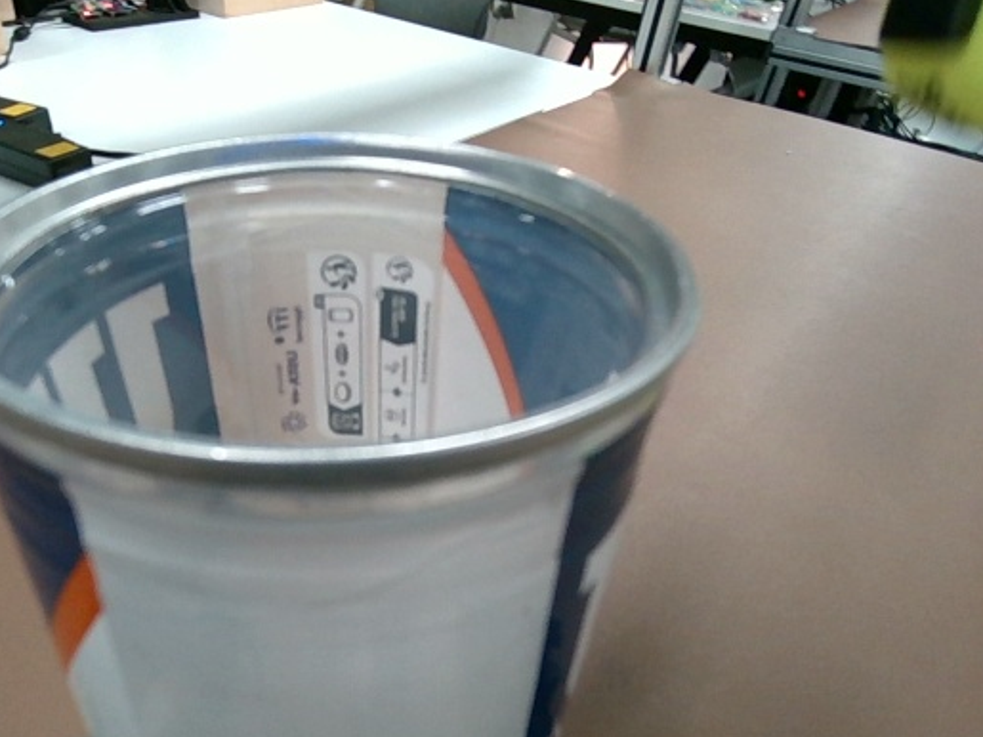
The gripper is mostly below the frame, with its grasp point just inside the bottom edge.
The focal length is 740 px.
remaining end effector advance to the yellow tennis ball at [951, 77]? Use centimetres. 5.7 centimetres
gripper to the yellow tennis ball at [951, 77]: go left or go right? right
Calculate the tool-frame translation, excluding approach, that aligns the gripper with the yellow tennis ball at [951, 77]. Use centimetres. right 16.6 centimetres and up 16.2 centimetres
